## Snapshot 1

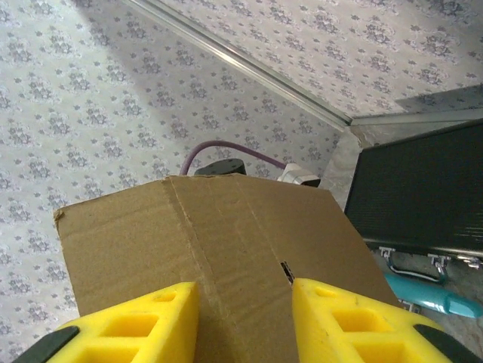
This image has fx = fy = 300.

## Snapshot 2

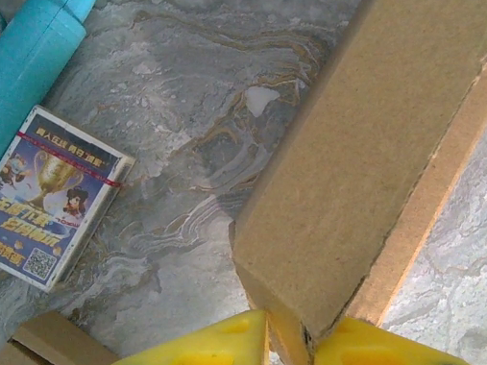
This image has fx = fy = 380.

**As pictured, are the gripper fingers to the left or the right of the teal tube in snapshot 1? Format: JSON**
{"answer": "left"}

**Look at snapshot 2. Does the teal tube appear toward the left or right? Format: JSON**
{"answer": "left"}

